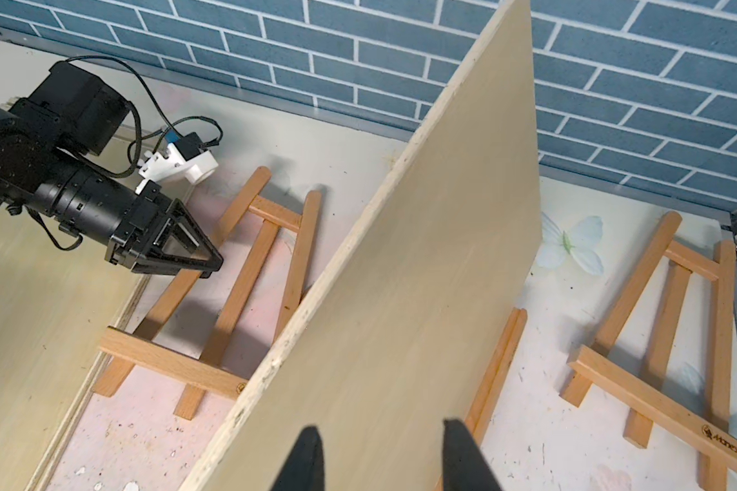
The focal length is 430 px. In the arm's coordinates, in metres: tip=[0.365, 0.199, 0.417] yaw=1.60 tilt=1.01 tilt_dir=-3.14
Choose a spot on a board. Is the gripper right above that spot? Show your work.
Board: pixel (376, 359)
Where the gripper would land: (358, 462)
Error right in the image ≈ 0.008 m
Error up in the image ≈ 0.046 m
Image right, in the arm's axes = (cos(yaw), sin(yaw)) = (cos(1.60), sin(1.60)) = (-0.029, 1.000)
Image up, in the arm's axes = (-sin(yaw), cos(yaw)) = (-1.000, -0.029)
Move = error right × image right + error up × image up = 0.008 × (-0.029, 1.000) + 0.046 × (-1.000, -0.029) = (-0.046, 0.007) m
Goal = tip + move = (0.365, 0.199) + (-0.046, 0.007) = (0.319, 0.206) m
Distance to move = √((-0.046)² + 0.007²) = 0.047 m
Lined up (within 0.02 m)? 0.047 ≥ 0.02, so no
